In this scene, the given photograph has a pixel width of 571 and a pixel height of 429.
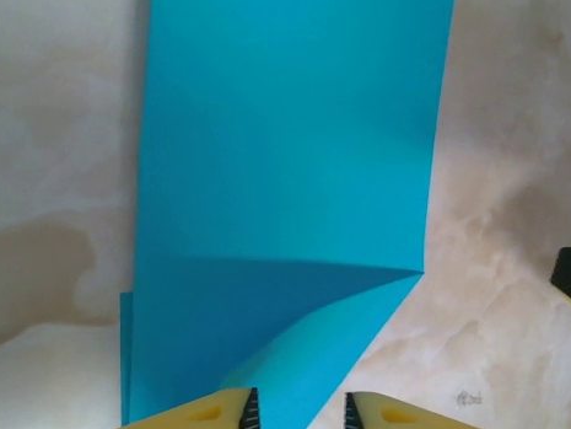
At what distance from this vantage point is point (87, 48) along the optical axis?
0.117 metres

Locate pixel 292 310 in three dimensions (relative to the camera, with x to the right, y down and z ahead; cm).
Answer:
(0.2, 2.9, 14.4)

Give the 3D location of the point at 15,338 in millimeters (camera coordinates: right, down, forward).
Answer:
(-62, 28, 110)

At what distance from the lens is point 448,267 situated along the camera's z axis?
176 mm

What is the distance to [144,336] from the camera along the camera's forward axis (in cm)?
12.3

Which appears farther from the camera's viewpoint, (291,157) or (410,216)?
(410,216)

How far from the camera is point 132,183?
0.122m

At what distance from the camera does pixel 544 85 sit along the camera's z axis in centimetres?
20.2

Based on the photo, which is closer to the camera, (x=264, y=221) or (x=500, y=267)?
(x=264, y=221)

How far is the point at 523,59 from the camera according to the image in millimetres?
195

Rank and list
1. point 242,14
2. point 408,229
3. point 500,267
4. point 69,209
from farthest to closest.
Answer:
point 500,267
point 408,229
point 242,14
point 69,209

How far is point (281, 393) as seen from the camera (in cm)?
14.3

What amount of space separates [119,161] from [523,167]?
15.9 centimetres

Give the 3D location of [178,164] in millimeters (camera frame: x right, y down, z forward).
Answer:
(-28, -13, 127)

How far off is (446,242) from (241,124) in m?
0.089

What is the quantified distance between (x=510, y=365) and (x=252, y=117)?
149 millimetres

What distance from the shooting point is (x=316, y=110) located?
0.147m

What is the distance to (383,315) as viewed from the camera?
0.161m

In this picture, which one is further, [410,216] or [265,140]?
[410,216]

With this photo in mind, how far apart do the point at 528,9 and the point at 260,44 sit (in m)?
0.125

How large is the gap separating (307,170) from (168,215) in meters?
0.044

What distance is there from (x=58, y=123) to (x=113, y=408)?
0.071 metres

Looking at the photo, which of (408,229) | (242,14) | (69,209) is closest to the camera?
(69,209)
